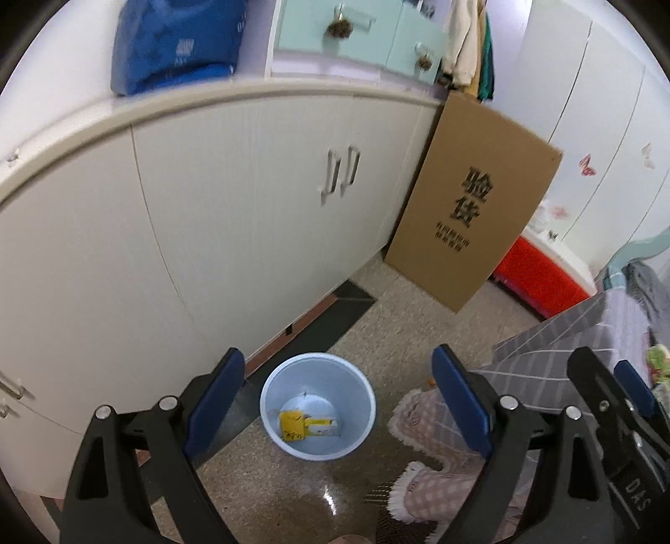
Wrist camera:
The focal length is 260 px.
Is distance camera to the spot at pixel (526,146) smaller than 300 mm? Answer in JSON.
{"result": false}
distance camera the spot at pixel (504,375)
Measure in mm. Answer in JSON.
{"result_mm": 301}
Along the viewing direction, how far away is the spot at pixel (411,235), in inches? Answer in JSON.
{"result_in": 41.8}
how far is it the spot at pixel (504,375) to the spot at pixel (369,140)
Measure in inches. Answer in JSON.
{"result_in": 21.7}
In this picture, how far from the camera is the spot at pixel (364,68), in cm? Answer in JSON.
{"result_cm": 48.7}
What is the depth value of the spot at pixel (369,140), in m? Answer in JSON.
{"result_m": 0.540}
